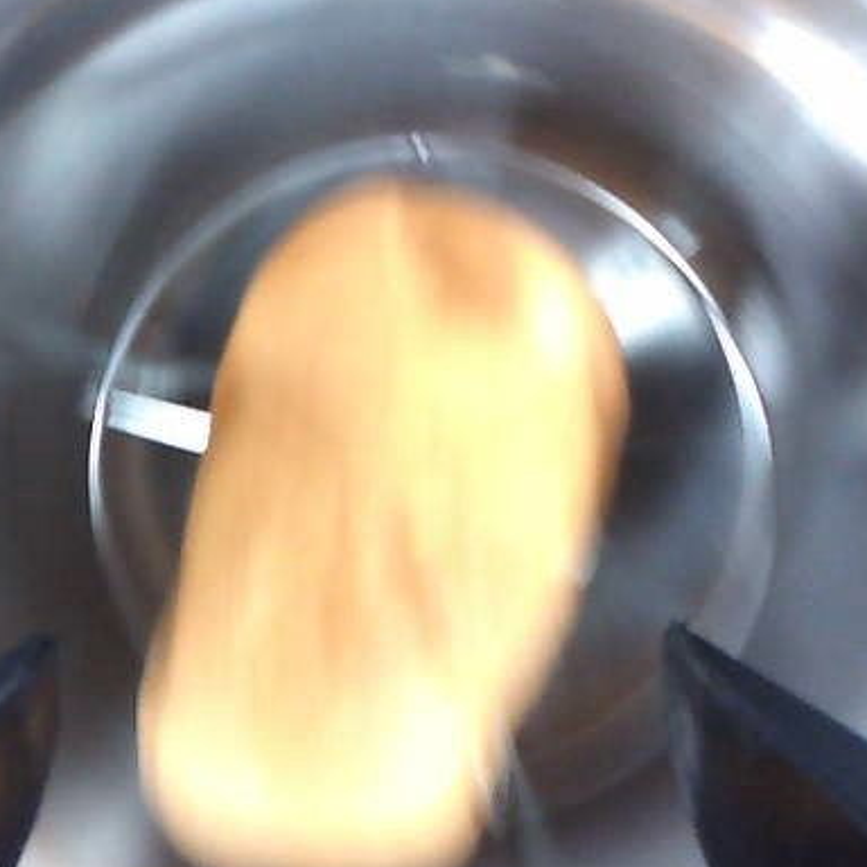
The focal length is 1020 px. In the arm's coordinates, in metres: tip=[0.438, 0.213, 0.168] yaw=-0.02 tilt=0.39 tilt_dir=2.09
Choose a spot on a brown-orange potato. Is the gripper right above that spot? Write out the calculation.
Brown-orange potato: pixel (378, 538)
Where the gripper would land: (375, 657)
Offset right in the image ≈ 0.000 m
Offset up in the image ≈ 0.015 m
Image right, in the arm's axes = (cos(yaw), sin(yaw)) = (cos(-0.02), sin(-0.02)) = (1.000, -0.020)
Image up, in the arm's axes = (-sin(yaw), cos(yaw)) = (0.020, 1.000)
Move = offset right × image right + offset up × image up = 0.000 × (1.000, -0.020) + 0.015 × (0.020, 1.000) = (0.000, 0.015) m
New position = tip + move = (0.438, 0.213) + (0.000, 0.015) = (0.438, 0.228) m
Length of the move = √(0.000² + 0.015²) = 0.015 m
Lined up (within 0.02 m)? 0.015 < 0.02, so yes
